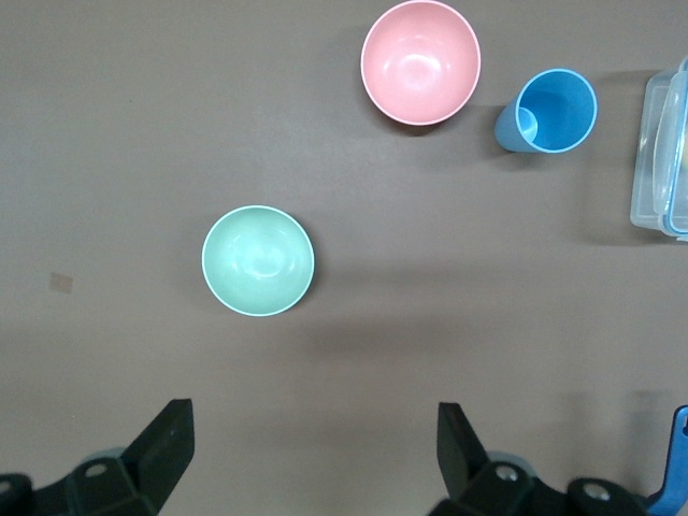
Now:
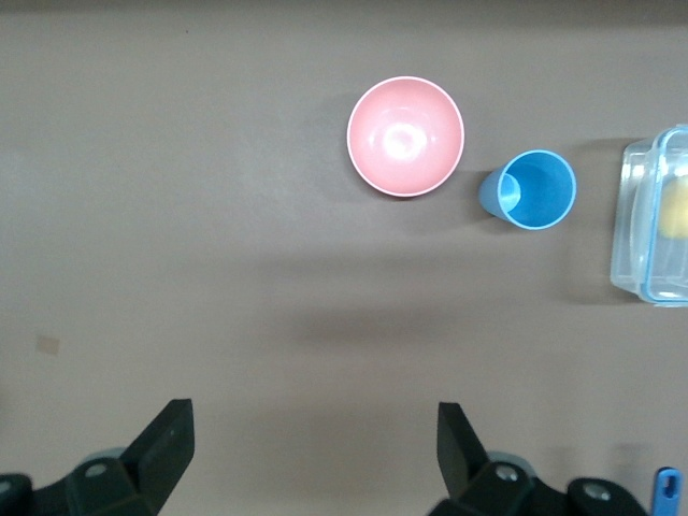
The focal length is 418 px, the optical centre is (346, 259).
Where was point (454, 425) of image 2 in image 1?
on the gripper
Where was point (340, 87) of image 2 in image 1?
[353, 18]
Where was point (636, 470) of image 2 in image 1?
[653, 417]
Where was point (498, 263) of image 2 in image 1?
[514, 201]
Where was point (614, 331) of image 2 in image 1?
[633, 273]
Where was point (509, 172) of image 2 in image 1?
[525, 100]
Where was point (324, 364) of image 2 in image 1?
[336, 304]
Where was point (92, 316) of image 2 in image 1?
[105, 254]
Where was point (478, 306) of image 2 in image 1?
[493, 246]
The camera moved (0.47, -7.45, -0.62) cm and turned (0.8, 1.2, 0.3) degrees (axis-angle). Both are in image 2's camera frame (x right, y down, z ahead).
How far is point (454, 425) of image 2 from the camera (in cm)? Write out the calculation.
Match in image 1: it moves with the camera, so can't triangulate
Estimated depth ≈ 12.9 cm
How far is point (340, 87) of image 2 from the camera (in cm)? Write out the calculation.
Match in image 1: (353, 18)
Lens distortion: small
Corrected for the turn = (353, 18) rotated by (-0.8, -1.2, -0.3) degrees = (343, 26)
Disparity in y = 26 - 87 = -61 px
Pixels from centre = 26 - 259 = -233 px
Depth = (focal length × move down - pixels from centre × move ahead) / disparity = (418 × (-7.45) - (-233) × (-0.62)) / (-61) = (-3114.1 - 144.46) / (-61) = -3258.56 / (-61) = 53.4 cm
